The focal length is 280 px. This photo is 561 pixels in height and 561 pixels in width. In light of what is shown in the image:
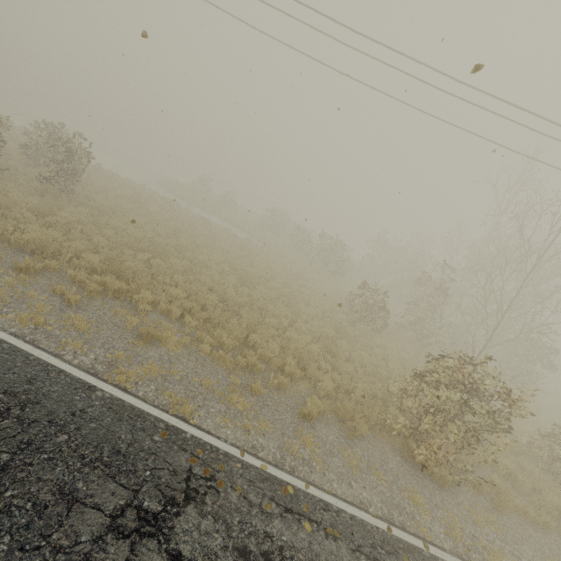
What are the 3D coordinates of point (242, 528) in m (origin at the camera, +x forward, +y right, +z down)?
(4.24, -0.58, 3.74)

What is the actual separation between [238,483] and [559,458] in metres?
11.9

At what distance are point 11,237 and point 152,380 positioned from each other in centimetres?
675

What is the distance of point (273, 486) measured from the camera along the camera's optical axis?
511 centimetres

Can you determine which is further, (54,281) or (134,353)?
(54,281)

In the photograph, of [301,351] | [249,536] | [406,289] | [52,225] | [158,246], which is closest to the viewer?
[249,536]

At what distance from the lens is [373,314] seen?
631 inches

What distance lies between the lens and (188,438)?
17.1ft

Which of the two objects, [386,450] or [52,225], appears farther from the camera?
[52,225]

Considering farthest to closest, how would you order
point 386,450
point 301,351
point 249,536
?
point 301,351
point 386,450
point 249,536

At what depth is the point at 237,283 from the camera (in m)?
13.5

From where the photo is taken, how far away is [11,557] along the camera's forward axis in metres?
3.00

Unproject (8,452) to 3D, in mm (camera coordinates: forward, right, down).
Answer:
(3812, -3699, 2341)

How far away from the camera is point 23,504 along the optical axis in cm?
341

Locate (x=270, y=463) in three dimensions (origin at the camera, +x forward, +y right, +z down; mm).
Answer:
(5594, -201, 3645)

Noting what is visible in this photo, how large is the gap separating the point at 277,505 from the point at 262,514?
1.14 feet

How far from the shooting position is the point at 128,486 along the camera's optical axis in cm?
407

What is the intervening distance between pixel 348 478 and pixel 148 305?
6830 mm

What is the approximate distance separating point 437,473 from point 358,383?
3.50m

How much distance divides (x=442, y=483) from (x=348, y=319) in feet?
28.7

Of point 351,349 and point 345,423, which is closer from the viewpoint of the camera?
point 345,423
